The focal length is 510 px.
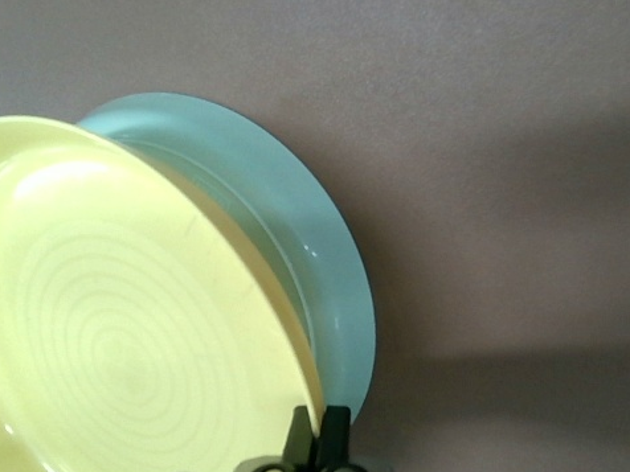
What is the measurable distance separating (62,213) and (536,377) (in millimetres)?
177

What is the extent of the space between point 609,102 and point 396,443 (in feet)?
0.488

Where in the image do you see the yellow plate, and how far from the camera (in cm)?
(105,331), 20.1 cm

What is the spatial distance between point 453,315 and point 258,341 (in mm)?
70

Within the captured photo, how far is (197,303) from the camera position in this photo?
175 millimetres

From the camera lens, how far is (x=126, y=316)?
193 millimetres

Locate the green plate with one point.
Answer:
(316, 265)

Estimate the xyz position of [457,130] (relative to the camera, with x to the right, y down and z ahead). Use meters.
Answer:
(0.047, -0.035, 0.165)

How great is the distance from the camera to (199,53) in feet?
0.666

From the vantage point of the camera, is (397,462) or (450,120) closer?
(450,120)

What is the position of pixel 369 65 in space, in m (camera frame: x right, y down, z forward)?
(0.019, -0.058, 0.174)

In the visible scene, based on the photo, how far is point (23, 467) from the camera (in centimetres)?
22.6

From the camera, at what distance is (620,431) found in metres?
0.159

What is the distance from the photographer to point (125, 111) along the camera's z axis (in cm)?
22.3

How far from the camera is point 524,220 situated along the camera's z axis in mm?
161

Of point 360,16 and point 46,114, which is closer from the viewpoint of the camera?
point 360,16

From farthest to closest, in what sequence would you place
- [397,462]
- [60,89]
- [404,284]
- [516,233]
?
[60,89]
[397,462]
[404,284]
[516,233]

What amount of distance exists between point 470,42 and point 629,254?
81 millimetres

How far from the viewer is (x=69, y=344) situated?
8.32 inches
